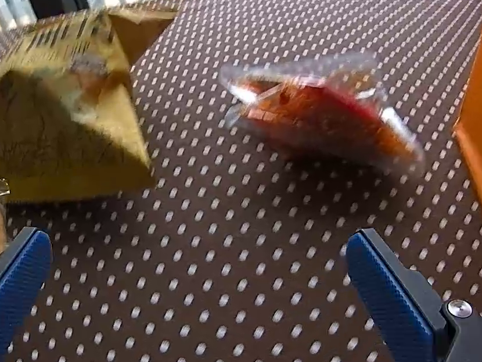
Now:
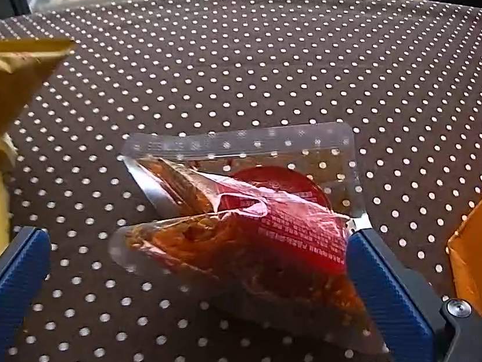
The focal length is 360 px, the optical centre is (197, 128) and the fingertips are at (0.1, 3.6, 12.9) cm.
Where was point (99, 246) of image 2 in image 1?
[207, 137]
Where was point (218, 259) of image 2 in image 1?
[300, 112]
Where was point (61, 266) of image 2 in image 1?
[178, 153]
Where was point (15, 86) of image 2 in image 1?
[140, 35]
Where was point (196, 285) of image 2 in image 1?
[286, 137]
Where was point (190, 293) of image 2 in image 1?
[278, 159]
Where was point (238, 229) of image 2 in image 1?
[311, 92]
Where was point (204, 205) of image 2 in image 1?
[287, 84]
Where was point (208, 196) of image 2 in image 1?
[289, 81]
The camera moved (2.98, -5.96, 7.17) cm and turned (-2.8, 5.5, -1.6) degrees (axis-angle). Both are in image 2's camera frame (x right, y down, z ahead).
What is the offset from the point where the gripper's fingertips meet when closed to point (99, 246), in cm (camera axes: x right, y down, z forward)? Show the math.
Same point in image 1: (207, 137)
Lens distortion: noticeable, but triangulation still works here
Without the rotation = (207, 137) rotated by (2.8, -5.5, 1.6) degrees = (172, 119)
Parallax in y = 119 - 246 = -127 px
Pixels from centre = 119 - 128 = -9 px
Depth = (focal length * move down - pixels from centre * move ahead) / parallax = (360 * (-5.96) - (-9) * 7.17) / (-127) = (-2145.6 - (-64.53)) / (-127) = -2081.07 / (-127) = 16.4 cm
Right of the camera ≈ -4.8 cm
Down from the camera ≈ 5.7 cm
From the fingertips = (right, down, depth) - fingertips = (-4.8, 5.7, 16.4) - (0.1, 3.6, 12.9) = (-4.9, 2.1, 3.5) cm
If I closed now, would that point be between the fingertips? no
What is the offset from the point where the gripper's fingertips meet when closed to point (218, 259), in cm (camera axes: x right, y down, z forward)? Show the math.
Same point in image 1: (300, 112)
Lens distortion: small
Without the rotation = (300, 112) rotated by (2.8, -5.5, 1.6) degrees = (264, 97)
Parallax in y = 97 - 259 = -162 px
Pixels from centre = 97 - 128 = -31 px
Depth = (focal length * move down - pixels from centre * move ahead) / parallax = (360 * (-5.96) - (-31) * 7.17) / (-162) = (-2145.6 - (-222.27)) / (-162) = -1923.33 / (-162) = 11.9 cm
Right of the camera ≈ 0.7 cm
Down from the camera ≈ 4.5 cm
From the fingertips = (right, down, depth) - fingertips = (0.7, 4.5, 11.9) - (0.1, 3.6, 12.9) = (0.6, 0.9, -1.0) cm
If I closed now, would that point be between the fingertips? yes
